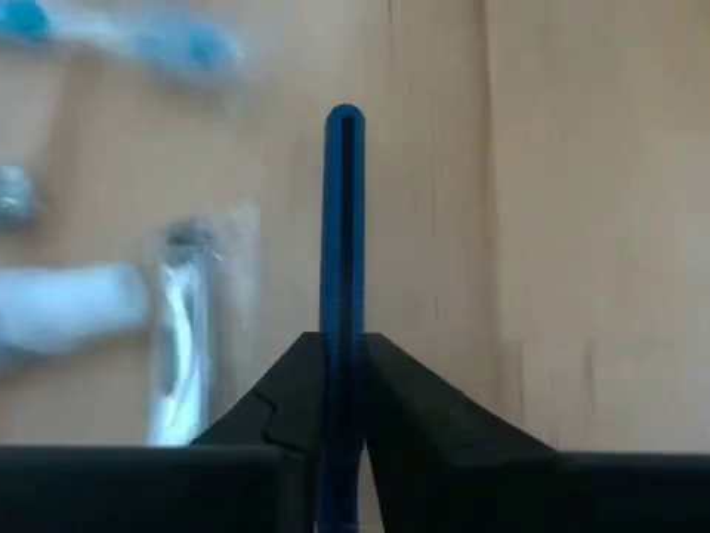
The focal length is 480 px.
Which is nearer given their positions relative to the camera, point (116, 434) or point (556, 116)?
point (116, 434)

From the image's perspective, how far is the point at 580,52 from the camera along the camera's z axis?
156mm

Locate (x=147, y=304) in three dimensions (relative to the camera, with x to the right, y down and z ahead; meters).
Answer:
(-0.056, 0.010, 0.125)

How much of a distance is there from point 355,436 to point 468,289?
0.052m

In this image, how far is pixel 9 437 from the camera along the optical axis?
0.113m

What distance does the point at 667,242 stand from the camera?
0.446ft

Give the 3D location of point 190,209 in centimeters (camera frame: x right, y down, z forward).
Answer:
(-4.8, -1.6, 13.5)

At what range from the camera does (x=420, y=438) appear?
0.068 meters

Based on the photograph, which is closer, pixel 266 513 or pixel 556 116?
pixel 266 513

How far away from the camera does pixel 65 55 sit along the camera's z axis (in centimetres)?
15.3

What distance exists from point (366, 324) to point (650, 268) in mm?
75

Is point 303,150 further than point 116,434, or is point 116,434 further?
point 303,150

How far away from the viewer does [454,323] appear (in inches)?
4.99

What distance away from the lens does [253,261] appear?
0.131 m

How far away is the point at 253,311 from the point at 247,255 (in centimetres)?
1.6

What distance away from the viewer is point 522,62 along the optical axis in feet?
0.508

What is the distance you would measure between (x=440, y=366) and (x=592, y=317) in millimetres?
41

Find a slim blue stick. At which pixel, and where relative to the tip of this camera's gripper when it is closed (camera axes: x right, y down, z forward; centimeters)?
(342, 222), offset (-0.2, -2.9, 0.3)
